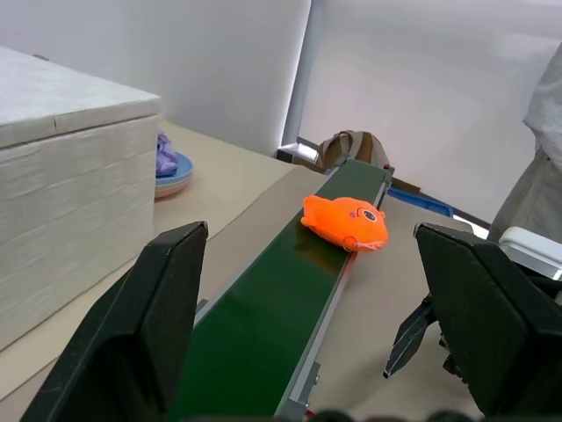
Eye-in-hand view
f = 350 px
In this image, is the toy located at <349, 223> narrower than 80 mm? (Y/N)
Y.
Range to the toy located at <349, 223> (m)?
0.361 m.
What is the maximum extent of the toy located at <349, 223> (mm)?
91 mm.
